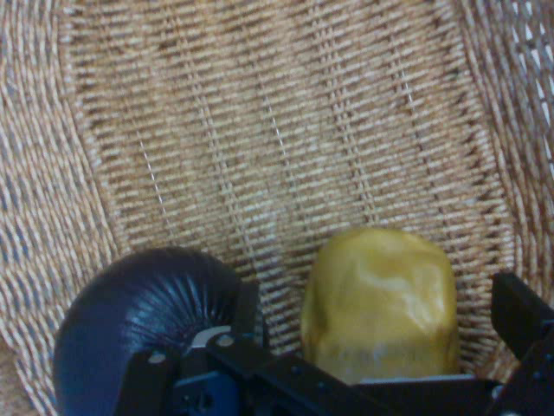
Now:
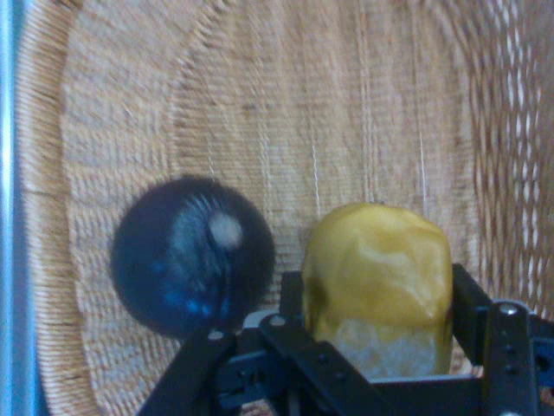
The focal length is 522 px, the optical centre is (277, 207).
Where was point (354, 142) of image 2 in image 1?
[308, 59]
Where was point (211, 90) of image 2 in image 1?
[114, 36]
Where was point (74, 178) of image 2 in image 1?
out of view
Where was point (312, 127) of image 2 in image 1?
[252, 53]
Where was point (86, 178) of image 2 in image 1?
out of view
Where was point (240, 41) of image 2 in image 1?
out of view
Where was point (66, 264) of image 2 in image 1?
out of view
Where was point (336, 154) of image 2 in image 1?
[290, 79]
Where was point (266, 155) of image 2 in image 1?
[203, 102]
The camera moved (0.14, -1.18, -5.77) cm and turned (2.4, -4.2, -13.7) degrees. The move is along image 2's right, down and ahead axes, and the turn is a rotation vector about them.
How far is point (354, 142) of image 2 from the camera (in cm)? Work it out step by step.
In image 1: (308, 59)
Lens distortion: small
Without the rotation = (308, 59) rotated by (-2.4, 4.2, 13.7) degrees = (377, 97)
Shift in y = 97 - 142 = -45 px
Pixels from centre = 97 - 207 = -110 px
Depth = (focal length * move down - pixels from centre * move ahead) / shift = (522 * (-1.18) - (-110) * (-5.77)) / (-45) = (-615.96 - 634.7) / (-45) = -1250.66 / (-45) = 27.8 cm
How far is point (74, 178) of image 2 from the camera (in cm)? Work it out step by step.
In image 1: out of view, so can't triangulate
Depth ≈ 29.1 cm
